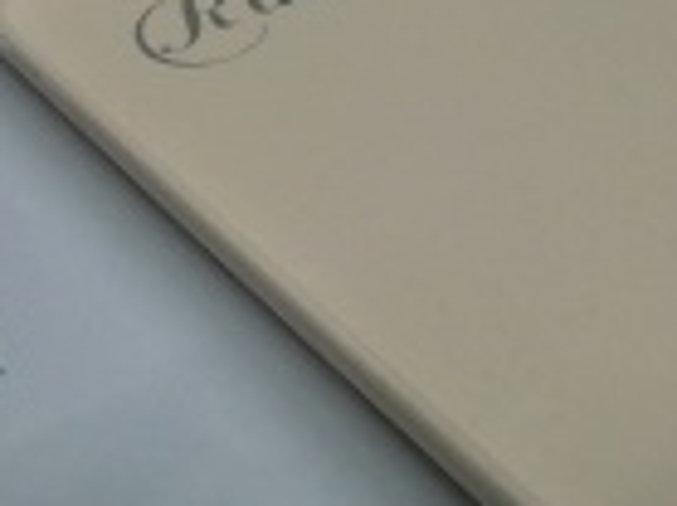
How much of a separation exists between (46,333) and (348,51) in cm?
9.9

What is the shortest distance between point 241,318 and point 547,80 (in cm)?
9.5

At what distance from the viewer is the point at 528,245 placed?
0.189 metres

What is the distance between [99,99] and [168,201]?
4.3 cm

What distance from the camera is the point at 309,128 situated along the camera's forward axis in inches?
8.40

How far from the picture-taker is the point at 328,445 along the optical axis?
0.157 meters

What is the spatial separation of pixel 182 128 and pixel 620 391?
0.101 m

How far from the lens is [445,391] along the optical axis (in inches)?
6.39

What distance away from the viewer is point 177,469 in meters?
0.153

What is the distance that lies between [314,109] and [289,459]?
87mm

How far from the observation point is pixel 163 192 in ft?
0.617

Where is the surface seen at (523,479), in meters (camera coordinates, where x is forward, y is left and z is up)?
(0.150, -0.027, -0.032)

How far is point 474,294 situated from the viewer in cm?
17.9

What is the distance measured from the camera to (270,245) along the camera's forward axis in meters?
0.187

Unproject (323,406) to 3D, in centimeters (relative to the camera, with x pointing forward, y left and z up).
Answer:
(16.2, 0.2, -2.3)

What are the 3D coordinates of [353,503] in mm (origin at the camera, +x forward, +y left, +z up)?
(149, -2, -35)

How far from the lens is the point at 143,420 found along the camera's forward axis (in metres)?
0.159

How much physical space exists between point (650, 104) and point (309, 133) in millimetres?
74
